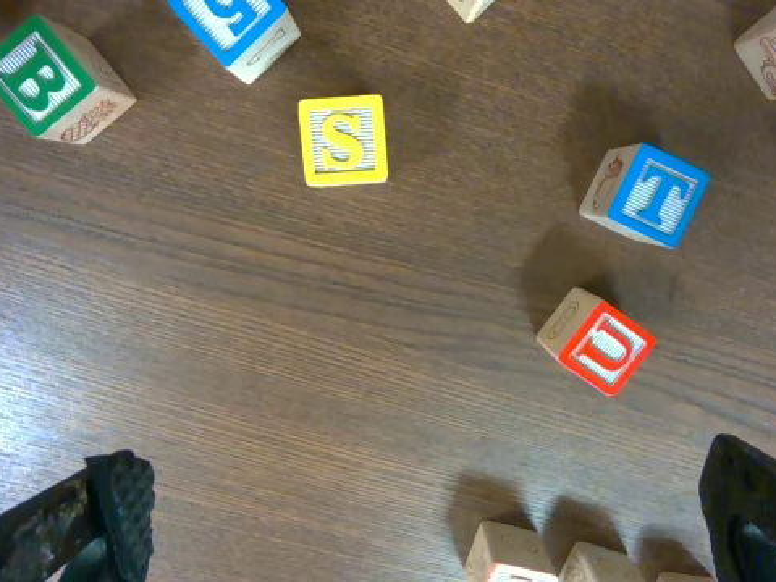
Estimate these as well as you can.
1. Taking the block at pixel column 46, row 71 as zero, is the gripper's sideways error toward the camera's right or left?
Right
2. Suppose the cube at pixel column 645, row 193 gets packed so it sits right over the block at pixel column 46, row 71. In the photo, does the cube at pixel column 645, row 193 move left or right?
Left
